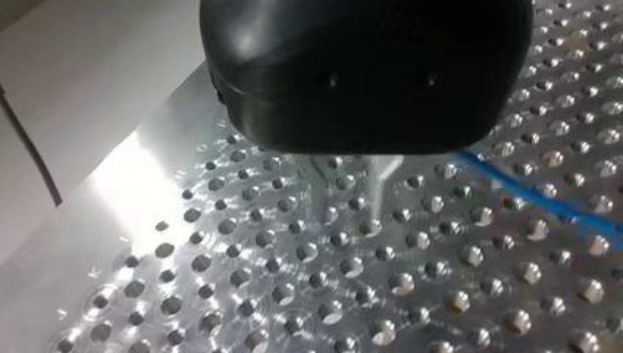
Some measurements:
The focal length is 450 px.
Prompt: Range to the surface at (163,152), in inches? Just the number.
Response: 9.5

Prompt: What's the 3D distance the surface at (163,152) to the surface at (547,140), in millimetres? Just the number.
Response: 190

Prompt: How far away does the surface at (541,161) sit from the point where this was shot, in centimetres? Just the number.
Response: 19.5

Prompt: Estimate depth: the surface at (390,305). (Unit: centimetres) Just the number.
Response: 16.3

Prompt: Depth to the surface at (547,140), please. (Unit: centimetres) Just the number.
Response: 20.2

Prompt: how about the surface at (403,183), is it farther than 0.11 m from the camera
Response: Yep.

